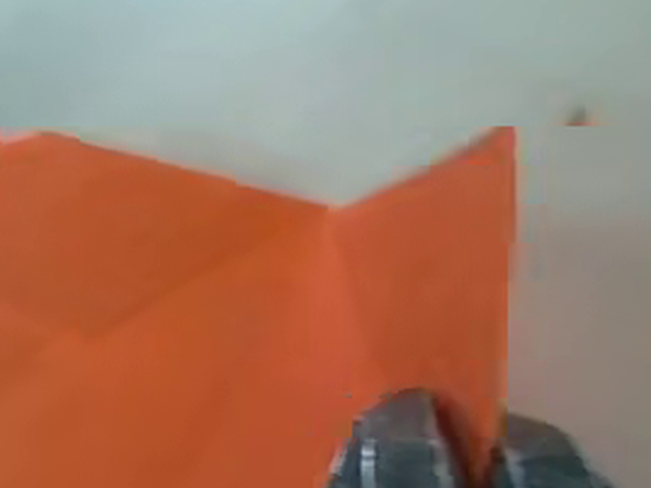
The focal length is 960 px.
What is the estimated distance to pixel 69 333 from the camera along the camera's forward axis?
0.524 feet

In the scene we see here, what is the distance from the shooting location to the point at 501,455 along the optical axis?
75mm

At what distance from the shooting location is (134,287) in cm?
15.8

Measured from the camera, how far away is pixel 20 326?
0.547 feet

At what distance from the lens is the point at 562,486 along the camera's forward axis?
0.072 meters
